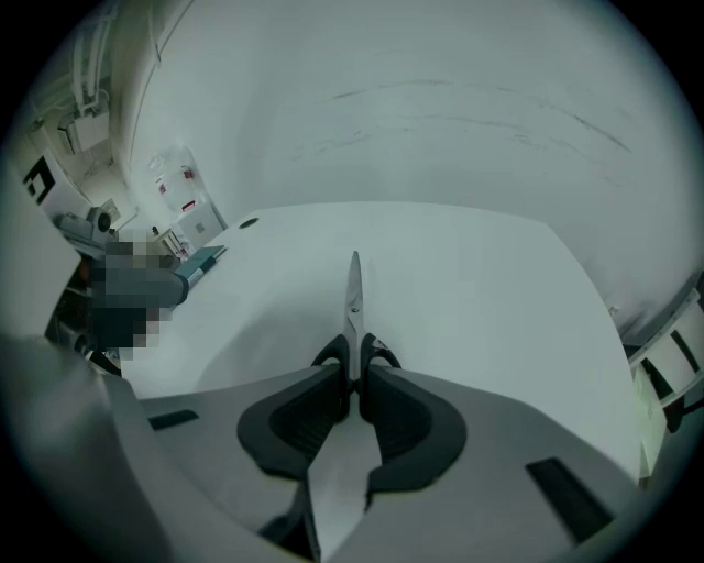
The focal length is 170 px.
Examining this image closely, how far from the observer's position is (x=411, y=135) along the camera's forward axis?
385 mm

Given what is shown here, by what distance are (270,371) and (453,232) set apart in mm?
316

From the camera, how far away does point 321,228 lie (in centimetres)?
32.3

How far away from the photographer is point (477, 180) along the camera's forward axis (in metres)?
0.393

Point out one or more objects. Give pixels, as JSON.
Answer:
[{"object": "scissors", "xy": [353, 297]}]

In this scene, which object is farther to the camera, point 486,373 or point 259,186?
point 259,186

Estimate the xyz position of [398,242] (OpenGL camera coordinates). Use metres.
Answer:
(0.068, 0.061, -0.247)

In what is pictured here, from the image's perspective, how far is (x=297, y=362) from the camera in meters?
0.139

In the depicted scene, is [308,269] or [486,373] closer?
[486,373]

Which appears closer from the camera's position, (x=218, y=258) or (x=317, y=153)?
(x=218, y=258)

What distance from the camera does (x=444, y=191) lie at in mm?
460

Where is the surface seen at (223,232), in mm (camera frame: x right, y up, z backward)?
(-435, 166, -460)

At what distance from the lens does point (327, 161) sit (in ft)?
1.739

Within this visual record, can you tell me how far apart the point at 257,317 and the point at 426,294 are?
197 mm

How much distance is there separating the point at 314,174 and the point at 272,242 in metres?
0.436

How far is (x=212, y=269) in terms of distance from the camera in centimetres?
29.2

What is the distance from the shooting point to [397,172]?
478mm

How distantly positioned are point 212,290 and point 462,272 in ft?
1.265
